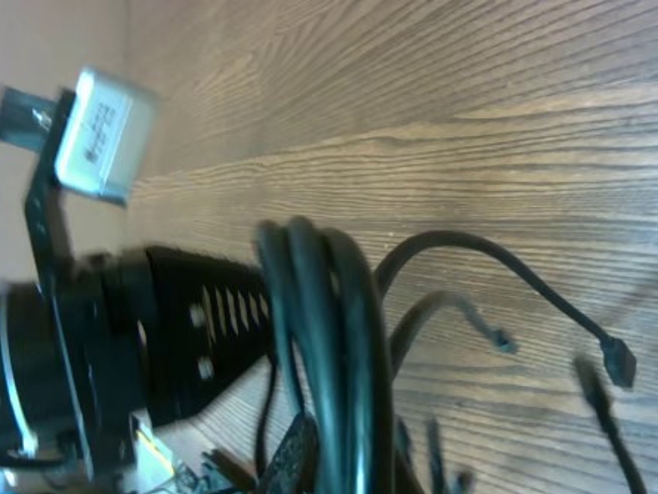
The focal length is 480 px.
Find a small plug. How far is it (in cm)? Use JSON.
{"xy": [620, 361], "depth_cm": 25.4}
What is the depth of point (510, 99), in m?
0.302
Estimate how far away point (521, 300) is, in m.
0.297
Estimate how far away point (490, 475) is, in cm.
31.3
